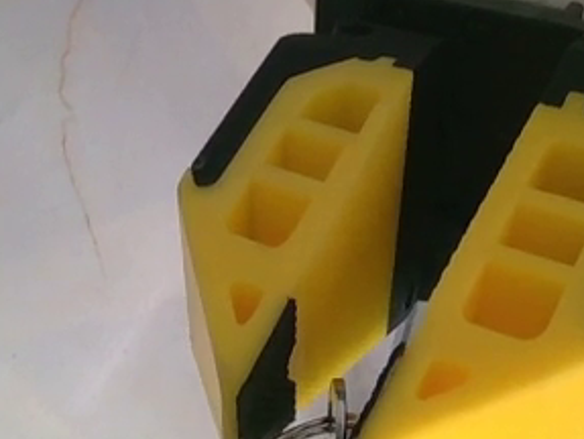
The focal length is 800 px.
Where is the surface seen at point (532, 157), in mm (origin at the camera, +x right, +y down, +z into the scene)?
(35, -9, 116)

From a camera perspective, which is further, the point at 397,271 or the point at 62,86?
the point at 62,86

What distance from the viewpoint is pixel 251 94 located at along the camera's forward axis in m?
0.135

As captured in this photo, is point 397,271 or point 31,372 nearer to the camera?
point 397,271

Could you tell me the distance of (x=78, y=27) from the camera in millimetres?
408

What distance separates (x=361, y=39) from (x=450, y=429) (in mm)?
78

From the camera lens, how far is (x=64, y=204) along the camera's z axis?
370 millimetres

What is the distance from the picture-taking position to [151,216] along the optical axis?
0.415 metres

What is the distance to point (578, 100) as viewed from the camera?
123 mm

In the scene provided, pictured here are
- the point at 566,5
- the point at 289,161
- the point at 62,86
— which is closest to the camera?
the point at 289,161

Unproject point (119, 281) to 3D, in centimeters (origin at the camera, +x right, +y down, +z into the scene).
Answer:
(-8.2, 3.0, 38.6)

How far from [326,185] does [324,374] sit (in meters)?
0.032

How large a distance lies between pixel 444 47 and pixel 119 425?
10.68 inches

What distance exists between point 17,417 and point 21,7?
0.617 ft

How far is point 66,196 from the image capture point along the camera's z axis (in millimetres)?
372

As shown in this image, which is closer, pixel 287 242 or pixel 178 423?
pixel 287 242

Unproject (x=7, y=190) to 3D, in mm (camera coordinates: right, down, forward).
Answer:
(-121, -12, 346)

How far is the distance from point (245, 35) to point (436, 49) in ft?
1.334

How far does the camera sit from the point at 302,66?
0.139 meters

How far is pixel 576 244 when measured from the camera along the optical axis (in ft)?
0.356

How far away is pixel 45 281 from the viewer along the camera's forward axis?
0.350 meters

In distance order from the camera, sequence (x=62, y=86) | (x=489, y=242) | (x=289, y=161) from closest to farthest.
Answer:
(x=489, y=242), (x=289, y=161), (x=62, y=86)

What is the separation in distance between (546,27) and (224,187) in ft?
0.207
